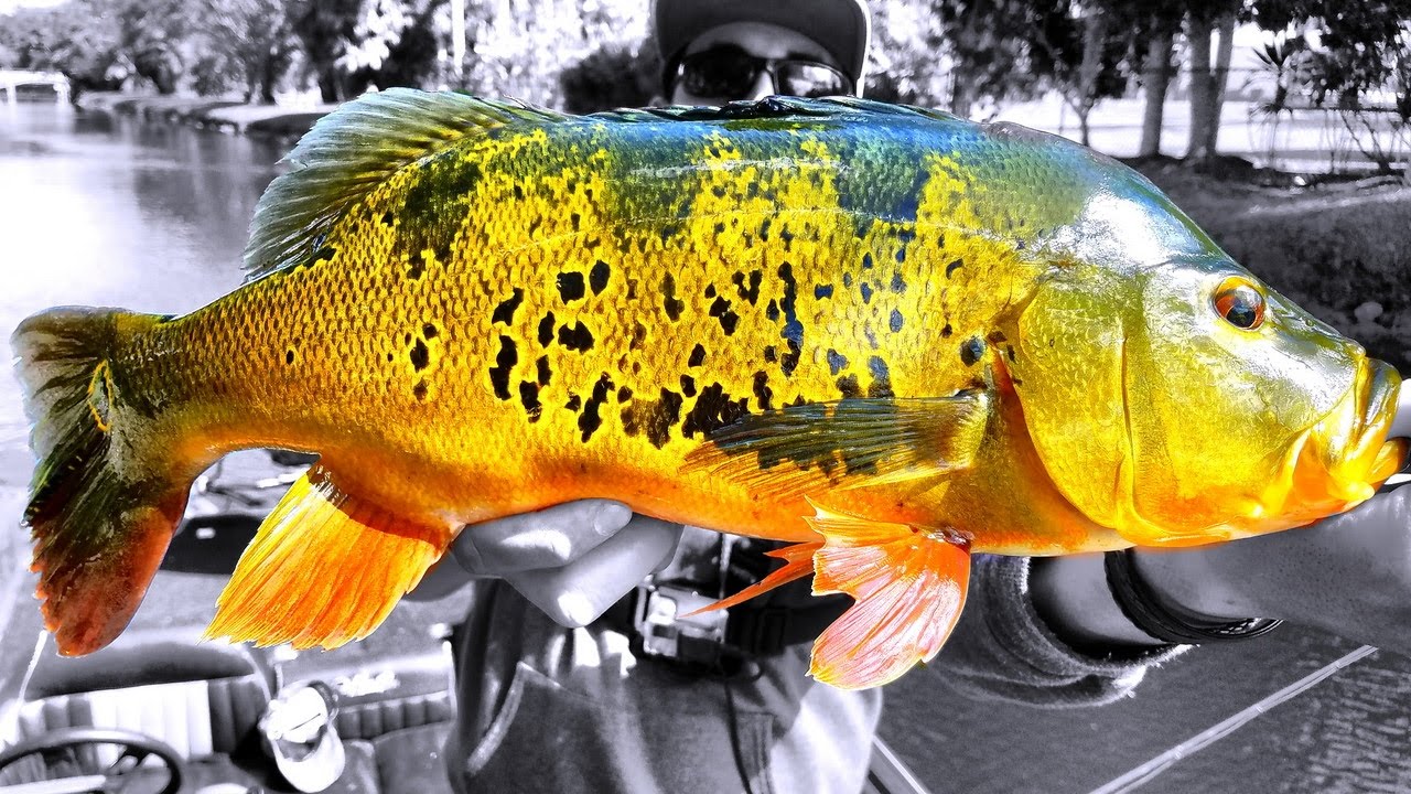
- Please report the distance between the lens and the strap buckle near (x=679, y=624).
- 66.6 cm or so.
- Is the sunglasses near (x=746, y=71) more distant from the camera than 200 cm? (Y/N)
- N
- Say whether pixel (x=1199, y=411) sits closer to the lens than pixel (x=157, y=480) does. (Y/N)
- Y
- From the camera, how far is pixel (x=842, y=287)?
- Roughly 33.5 cm.
